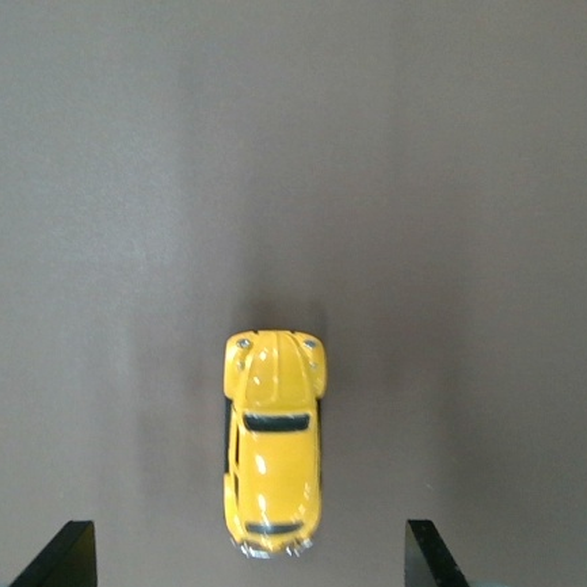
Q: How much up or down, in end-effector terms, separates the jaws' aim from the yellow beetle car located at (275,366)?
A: Up 1.6 inches
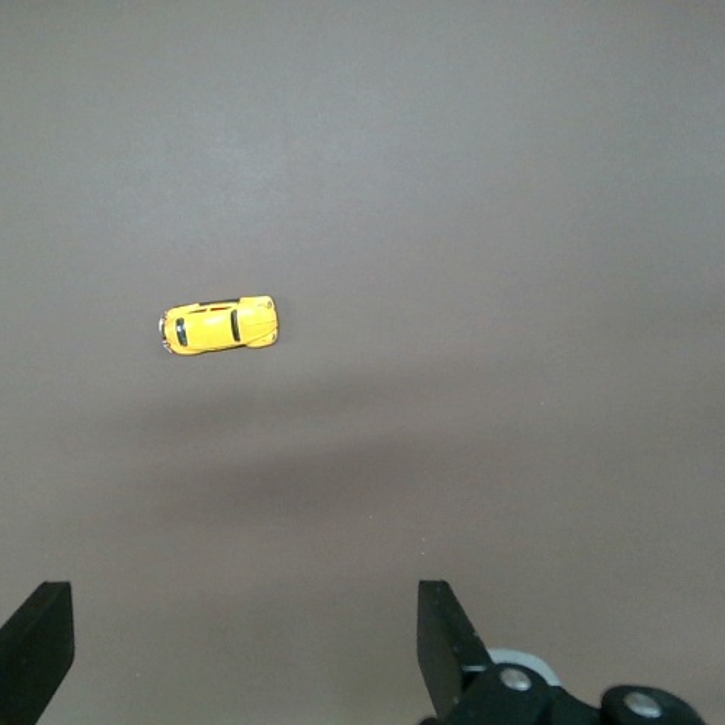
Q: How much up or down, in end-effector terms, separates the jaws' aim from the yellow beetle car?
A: Up 2.6 inches
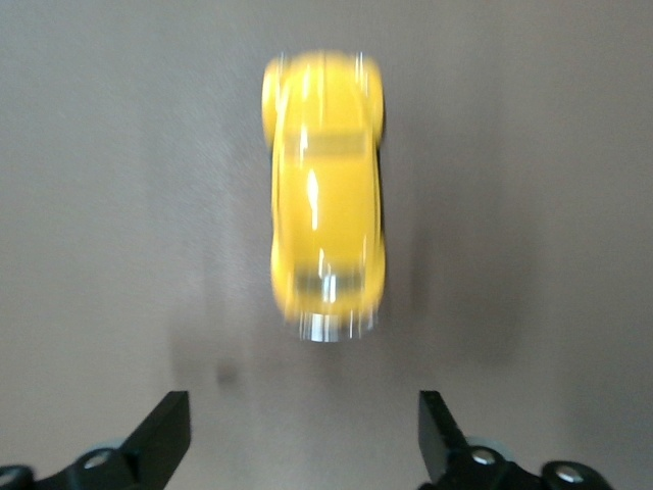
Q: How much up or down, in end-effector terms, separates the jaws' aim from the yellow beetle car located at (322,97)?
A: Up 4.6 inches
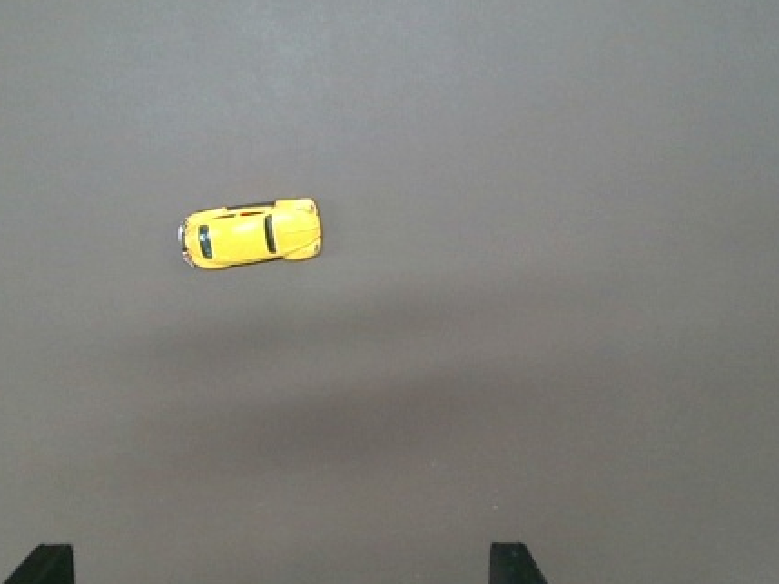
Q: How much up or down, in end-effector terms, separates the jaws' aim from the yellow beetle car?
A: Up 2.7 inches
